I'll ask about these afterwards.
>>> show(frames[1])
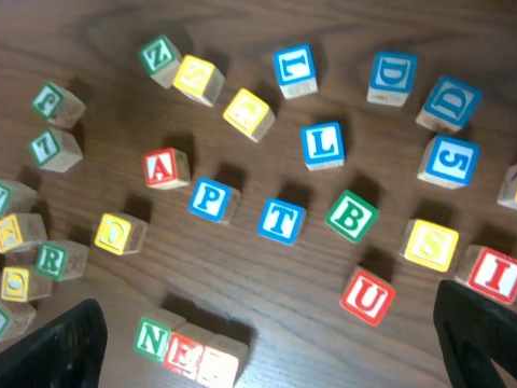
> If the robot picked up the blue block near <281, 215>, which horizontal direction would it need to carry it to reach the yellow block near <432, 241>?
right
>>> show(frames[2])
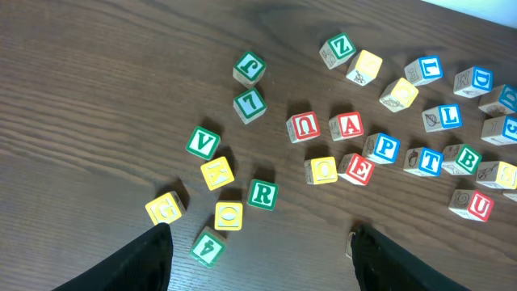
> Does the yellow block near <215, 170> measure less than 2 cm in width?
no
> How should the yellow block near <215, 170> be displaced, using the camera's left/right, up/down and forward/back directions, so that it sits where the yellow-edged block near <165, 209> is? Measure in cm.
5.3 cm left, 4.2 cm down, 1.2 cm back
